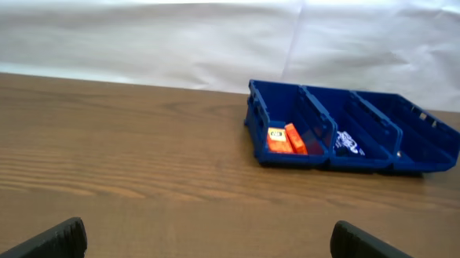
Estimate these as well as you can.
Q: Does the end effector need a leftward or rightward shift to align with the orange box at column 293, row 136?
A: Right.
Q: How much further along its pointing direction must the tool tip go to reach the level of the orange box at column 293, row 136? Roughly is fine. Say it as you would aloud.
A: Thirty-two centimetres.
